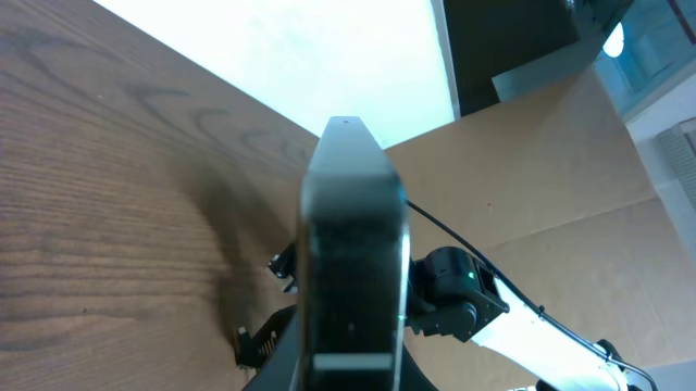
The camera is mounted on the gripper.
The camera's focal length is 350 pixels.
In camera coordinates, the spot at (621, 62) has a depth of 2616 millimetres.
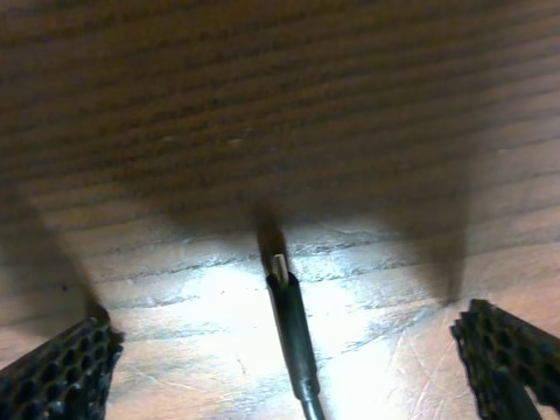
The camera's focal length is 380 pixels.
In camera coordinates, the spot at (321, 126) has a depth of 80 millimetres.
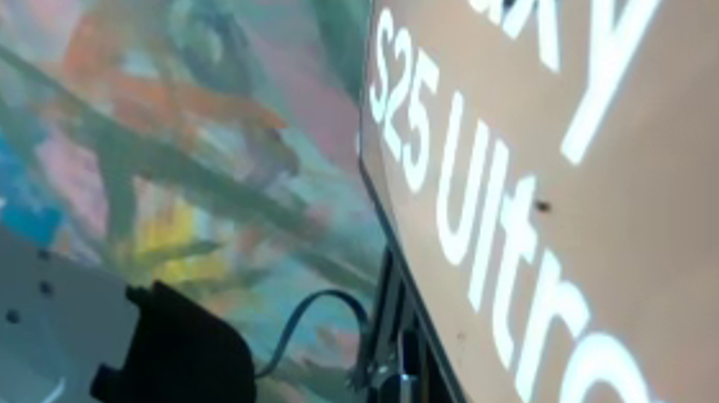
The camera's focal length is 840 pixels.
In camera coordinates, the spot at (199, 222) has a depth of 1141 millimetres.
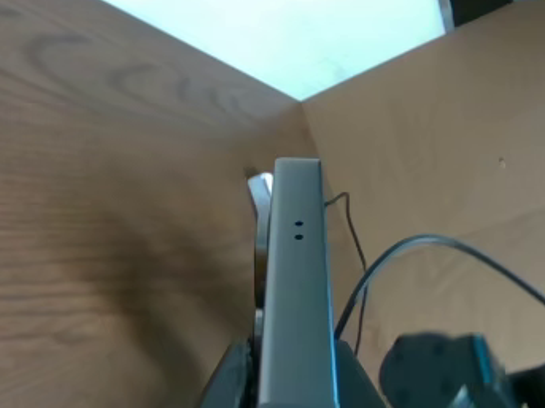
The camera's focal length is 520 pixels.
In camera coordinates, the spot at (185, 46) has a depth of 746 millimetres.
